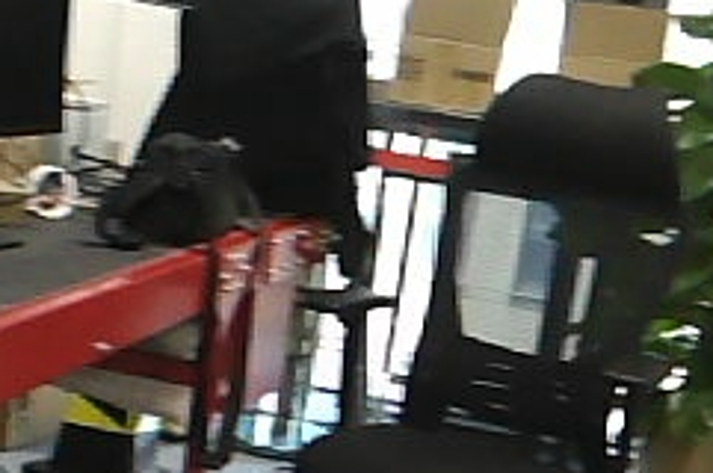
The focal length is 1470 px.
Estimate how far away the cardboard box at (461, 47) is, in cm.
331.5
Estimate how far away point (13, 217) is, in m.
2.25
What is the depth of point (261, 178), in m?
2.64
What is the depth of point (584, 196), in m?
2.57
